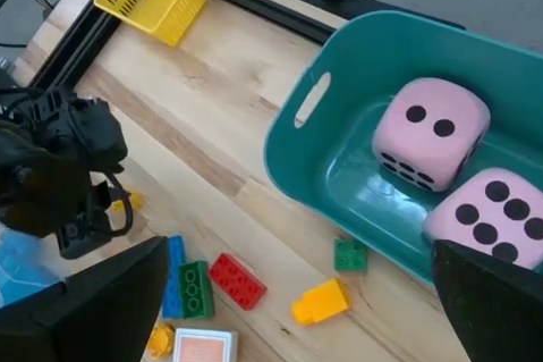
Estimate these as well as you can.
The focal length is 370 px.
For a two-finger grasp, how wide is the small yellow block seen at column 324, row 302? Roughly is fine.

About 3 cm

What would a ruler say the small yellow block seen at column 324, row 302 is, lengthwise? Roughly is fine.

About 6 cm

